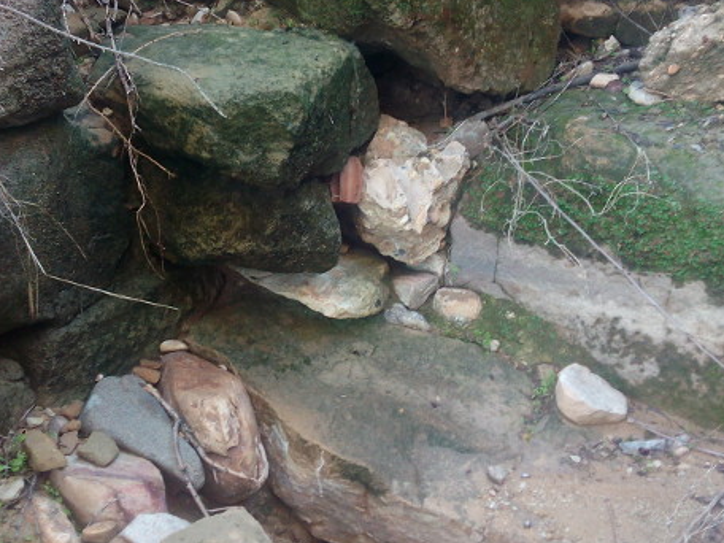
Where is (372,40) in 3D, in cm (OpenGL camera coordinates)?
(4, 93, -351)

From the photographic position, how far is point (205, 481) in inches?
129

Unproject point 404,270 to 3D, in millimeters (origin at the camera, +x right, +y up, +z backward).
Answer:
(170, 7, -3680)

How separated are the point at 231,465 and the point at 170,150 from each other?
119 centimetres

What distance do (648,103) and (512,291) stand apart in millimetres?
952

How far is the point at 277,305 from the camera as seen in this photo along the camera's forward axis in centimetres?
360

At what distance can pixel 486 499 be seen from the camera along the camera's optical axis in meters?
3.25

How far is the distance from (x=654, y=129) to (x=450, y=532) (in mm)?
1729

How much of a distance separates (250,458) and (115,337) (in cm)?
68

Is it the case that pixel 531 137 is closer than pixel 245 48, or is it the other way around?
pixel 245 48

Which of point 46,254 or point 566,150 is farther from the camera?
point 566,150

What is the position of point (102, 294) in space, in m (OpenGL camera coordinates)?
(-0.98, -0.09, -3.29)

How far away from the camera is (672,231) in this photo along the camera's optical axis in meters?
3.36

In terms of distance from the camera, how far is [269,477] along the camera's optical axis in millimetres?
3480

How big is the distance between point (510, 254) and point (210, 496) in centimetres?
150

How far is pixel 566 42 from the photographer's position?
4.06 metres

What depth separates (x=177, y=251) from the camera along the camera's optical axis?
3.32 metres

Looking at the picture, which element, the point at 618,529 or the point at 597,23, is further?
the point at 597,23

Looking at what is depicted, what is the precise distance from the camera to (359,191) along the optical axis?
3.51 meters

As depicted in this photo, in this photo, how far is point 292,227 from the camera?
3.22 meters

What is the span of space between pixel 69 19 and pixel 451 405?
2.08m
